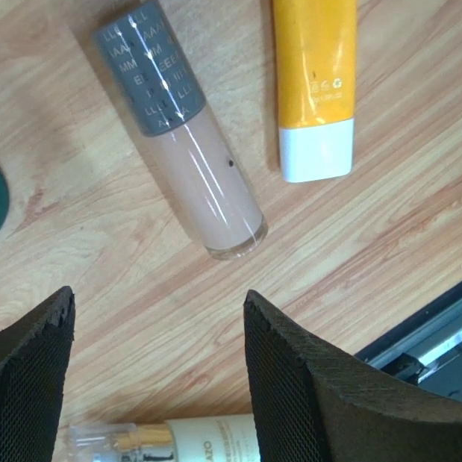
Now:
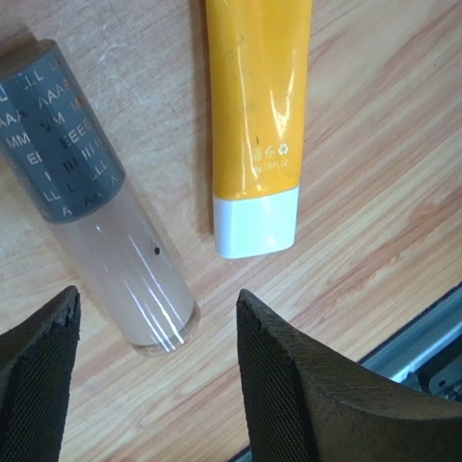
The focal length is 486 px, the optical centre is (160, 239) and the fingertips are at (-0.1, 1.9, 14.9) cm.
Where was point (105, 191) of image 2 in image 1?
[189, 109]
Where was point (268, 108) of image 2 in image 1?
[323, 48]
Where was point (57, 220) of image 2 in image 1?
[152, 133]
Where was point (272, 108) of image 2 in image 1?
[326, 47]
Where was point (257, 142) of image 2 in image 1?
[313, 76]
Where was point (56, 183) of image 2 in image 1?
[154, 99]
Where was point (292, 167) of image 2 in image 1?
[346, 99]
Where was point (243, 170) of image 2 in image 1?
[302, 101]
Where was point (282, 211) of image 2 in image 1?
[339, 141]
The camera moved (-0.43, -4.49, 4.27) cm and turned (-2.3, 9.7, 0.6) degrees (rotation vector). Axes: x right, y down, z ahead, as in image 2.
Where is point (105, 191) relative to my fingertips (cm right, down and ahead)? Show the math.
Match in image 1: (189, 109)
Lens distortion: small
Without the rotation = (189, 109) rotated by (2.3, -9.7, -0.6) degrees = (105, 87)
Disparity in y = 87 - 191 = -104 px
Pixels from centre = 87 - 239 = -152 px
Depth = (focal length * move down - pixels from centre * move ahead) / disparity = (486 * (-4.49) - (-152) * 4.27) / (-104) = (-2182.14 - (-649.04)) / (-104) = -1533.1 / (-104) = 14.7 cm
Right of the camera = (x - centre x) * depth / focal length = (105 - 160) * 14.7 / 486 = -1.7 cm
Down from the camera = (y - centre y) * depth / focal length = (191 - 239) * 14.7 / 486 = -1.5 cm
From the fingertips = (right, down, depth) - fingertips = (-1.7, -1.5, 14.7) - (-0.1, 1.9, 14.9) = (-1.6, -3.4, -0.2) cm
Would the fingertips close on that exact spot? no
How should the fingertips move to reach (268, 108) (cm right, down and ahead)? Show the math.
Match in image 1: (323, 48)
Lens distortion: small
Without the rotation = (323, 48) rotated by (2.3, -9.7, -0.6) degrees = (235, 32)
Disparity in y = 32 - 108 = -76 px
Pixels from centre = 32 - 239 = -207 px
Depth = (focal length * move down - pixels from centre * move ahead) / disparity = (486 * (-4.49) - (-207) * 4.27) / (-76) = (-2182.14 - (-883.89)) / (-76) = -1298.25 / (-76) = 17.1 cm
Right of the camera = (x - centre x) * depth / focal length = (268 - 160) * 17.1 / 486 = 3.8 cm
Down from the camera = (y - centre y) * depth / focal length = (108 - 239) * 17.1 / 486 = -4.6 cm
From the fingertips = (right, down, depth) - fingertips = (3.8, -4.6, 17.1) - (-0.1, 1.9, 14.9) = (3.9, -6.5, 2.2) cm
Would the fingertips close on that exact spot? no
